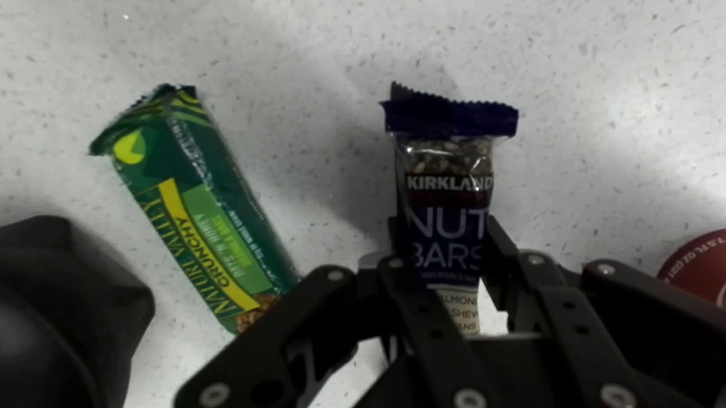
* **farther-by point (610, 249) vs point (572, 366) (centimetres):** 10.3
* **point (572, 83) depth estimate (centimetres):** 15.6
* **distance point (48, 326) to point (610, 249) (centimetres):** 22.0
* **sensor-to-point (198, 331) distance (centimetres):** 22.0
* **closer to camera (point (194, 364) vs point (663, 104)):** point (663, 104)
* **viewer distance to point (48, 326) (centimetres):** 14.4
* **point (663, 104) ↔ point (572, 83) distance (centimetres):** 3.5
